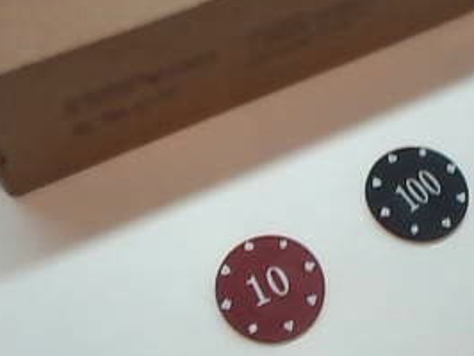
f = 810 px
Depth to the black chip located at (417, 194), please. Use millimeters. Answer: It's 302 mm away.
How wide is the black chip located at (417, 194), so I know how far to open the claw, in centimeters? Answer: Just about 3.8 cm.
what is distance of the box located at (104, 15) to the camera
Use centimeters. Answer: That's 25.2 cm.
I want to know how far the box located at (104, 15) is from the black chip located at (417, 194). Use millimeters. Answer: The distance is about 131 mm.
